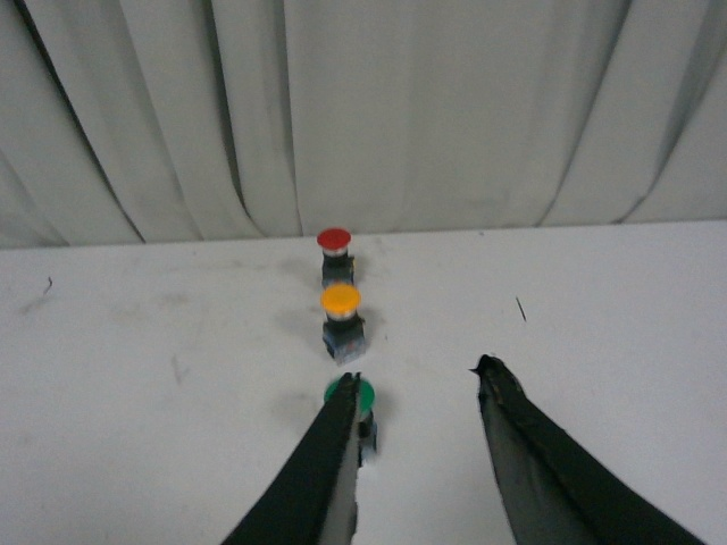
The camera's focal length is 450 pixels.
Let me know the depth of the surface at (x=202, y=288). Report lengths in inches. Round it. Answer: 22
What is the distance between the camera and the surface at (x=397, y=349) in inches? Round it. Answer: 18
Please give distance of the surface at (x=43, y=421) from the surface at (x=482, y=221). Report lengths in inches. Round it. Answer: 21
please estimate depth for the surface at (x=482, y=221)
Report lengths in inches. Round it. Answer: 24
